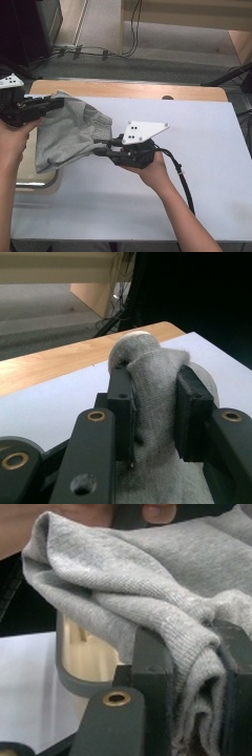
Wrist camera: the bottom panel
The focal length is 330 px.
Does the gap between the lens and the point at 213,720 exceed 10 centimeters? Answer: No.
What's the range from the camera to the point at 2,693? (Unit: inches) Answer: 14.5 inches.
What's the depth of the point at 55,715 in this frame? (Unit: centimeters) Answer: 33.6 centimeters.
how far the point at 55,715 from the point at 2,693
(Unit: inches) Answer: 2.8 inches.
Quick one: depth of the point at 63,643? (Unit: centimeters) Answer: 29.1 centimeters.
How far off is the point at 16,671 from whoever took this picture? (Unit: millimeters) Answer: 393 millimeters.
